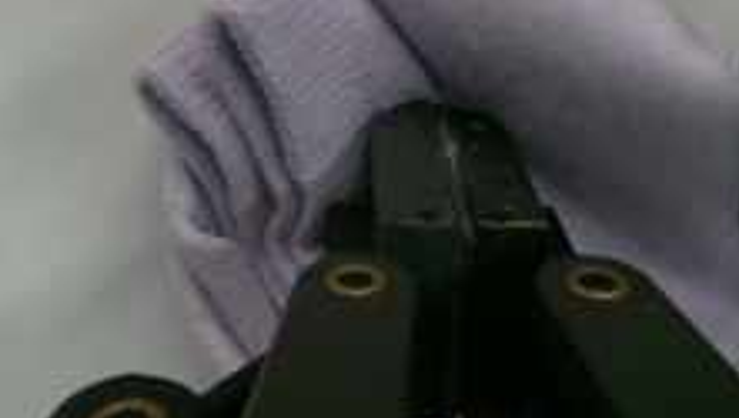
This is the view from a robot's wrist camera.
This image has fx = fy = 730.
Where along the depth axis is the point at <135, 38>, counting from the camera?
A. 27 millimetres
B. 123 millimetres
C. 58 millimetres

B. 123 millimetres

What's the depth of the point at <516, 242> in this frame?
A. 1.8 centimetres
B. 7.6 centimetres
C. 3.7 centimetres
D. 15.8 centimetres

B. 7.6 centimetres

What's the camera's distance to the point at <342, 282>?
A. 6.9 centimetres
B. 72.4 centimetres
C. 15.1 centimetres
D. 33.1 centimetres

A. 6.9 centimetres

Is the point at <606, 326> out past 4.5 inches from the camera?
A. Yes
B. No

B. No

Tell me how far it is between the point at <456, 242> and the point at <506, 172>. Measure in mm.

14 millimetres

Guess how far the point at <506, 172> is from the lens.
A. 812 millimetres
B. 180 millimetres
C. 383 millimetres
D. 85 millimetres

D. 85 millimetres

